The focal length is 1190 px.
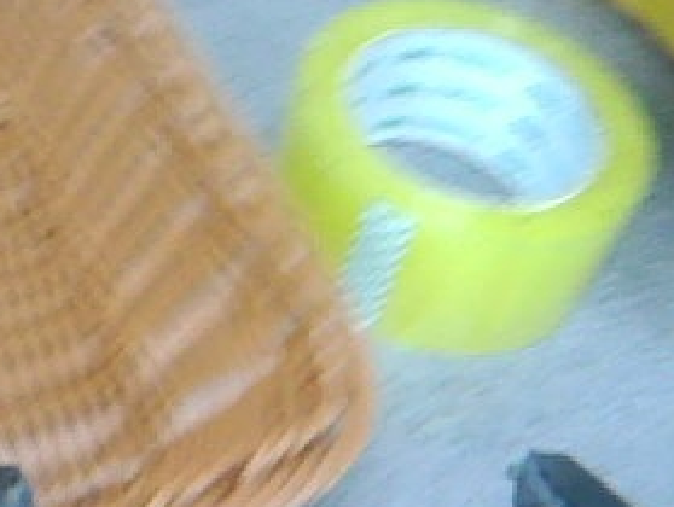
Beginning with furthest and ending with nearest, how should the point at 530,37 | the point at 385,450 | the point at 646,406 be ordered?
1. the point at 530,37
2. the point at 646,406
3. the point at 385,450

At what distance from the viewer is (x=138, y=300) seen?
0.30 metres

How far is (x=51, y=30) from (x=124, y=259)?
0.08 m

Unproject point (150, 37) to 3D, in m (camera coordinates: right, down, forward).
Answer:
(-0.049, -0.057, 0.311)

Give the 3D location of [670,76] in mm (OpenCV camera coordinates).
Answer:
(128, -69, 470)

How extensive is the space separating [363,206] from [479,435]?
0.07 meters

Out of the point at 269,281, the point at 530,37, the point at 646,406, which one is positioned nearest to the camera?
the point at 269,281

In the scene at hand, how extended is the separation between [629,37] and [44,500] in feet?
1.02

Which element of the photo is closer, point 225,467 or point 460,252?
point 225,467

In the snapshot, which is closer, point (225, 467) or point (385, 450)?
point (225, 467)

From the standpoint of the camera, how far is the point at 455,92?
15.92 inches

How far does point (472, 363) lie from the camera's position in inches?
13.99

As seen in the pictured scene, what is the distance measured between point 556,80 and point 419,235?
0.09 meters

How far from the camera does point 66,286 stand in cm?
31.5

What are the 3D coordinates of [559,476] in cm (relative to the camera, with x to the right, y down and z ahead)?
(2.0, 2.0, 11.0)

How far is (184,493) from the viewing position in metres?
0.23

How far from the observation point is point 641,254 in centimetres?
40.2

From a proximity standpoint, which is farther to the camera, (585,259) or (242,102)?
(242,102)

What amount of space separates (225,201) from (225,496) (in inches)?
3.17

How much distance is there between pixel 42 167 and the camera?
1.094 ft

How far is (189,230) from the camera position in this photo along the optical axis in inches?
11.47

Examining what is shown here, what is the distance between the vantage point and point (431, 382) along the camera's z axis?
1.137ft
